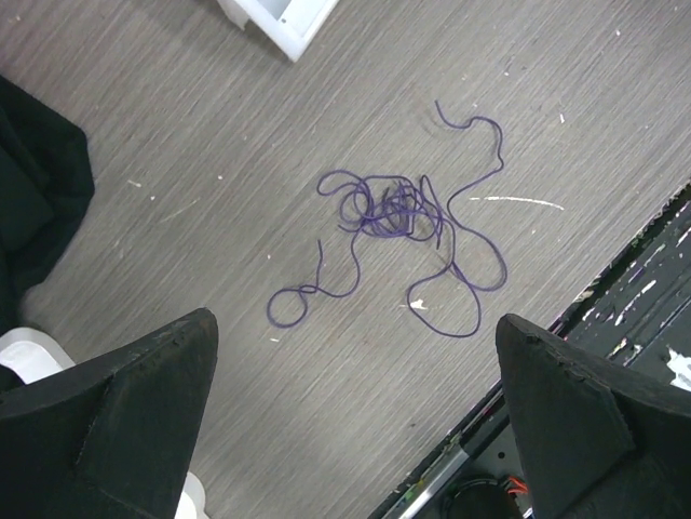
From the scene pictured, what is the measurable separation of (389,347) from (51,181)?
290 mm

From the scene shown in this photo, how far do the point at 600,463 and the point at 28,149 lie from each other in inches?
15.80

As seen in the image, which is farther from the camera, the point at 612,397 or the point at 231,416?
the point at 231,416

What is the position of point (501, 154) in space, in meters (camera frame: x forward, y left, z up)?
(0.373, -0.126, 0.085)

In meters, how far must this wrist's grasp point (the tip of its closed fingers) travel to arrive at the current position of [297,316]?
0.24

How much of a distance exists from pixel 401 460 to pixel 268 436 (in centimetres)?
11.8

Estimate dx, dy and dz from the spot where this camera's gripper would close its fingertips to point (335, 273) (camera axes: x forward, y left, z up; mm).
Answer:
(234, 11, 8)

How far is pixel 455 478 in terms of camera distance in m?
0.40

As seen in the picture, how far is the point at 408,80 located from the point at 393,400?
26.3 centimetres

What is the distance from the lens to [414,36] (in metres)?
0.36

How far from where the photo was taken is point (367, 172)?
0.37m

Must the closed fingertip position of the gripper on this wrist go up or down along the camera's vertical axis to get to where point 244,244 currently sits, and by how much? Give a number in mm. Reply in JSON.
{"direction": "up", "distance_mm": 31}

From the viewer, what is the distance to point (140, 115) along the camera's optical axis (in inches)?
14.43

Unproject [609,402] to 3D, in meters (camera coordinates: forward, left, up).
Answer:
(0.079, -0.046, -0.025)

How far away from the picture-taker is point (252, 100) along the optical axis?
366 mm

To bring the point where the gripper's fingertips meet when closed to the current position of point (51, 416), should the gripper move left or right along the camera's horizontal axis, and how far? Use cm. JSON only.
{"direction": "left", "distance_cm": 4.7}

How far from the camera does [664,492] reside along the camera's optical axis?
0.212 ft

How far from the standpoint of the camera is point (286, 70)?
1.191 feet

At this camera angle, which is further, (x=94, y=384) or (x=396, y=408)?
(x=396, y=408)

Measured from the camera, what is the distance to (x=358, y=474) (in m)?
0.41

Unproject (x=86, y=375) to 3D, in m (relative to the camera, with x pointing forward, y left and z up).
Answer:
(0.091, 0.050, -0.022)

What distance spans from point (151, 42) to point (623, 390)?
39.1cm

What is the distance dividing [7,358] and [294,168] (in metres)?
0.26

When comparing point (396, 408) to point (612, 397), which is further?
point (396, 408)

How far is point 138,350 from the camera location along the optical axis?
107 millimetres
